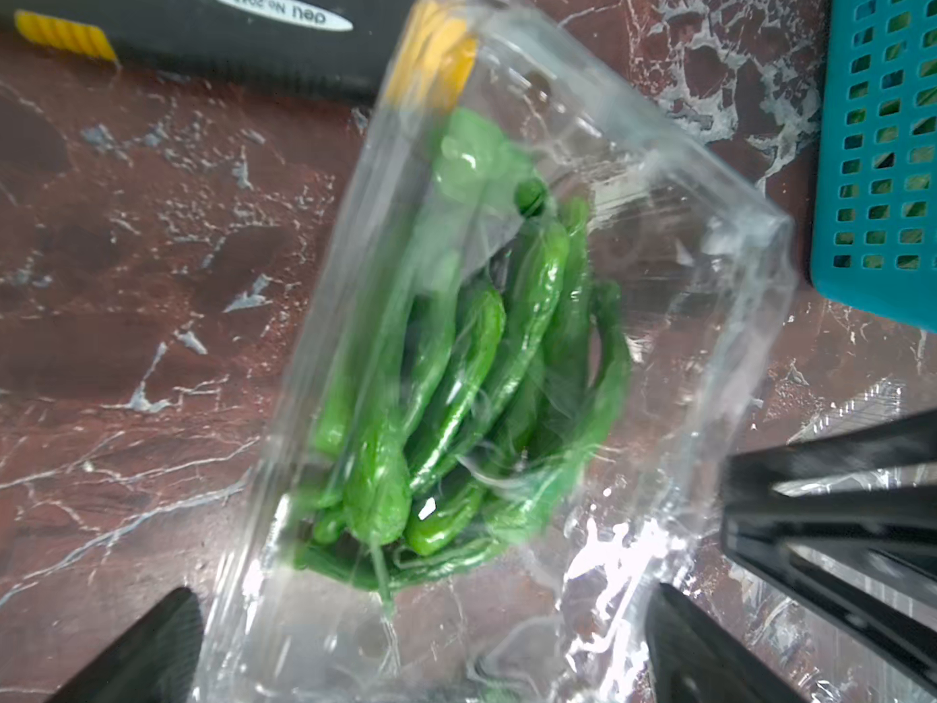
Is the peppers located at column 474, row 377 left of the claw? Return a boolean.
false
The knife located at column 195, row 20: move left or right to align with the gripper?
right
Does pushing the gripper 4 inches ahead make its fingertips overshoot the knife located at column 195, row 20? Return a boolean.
true
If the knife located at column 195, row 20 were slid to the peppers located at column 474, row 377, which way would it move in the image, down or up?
down
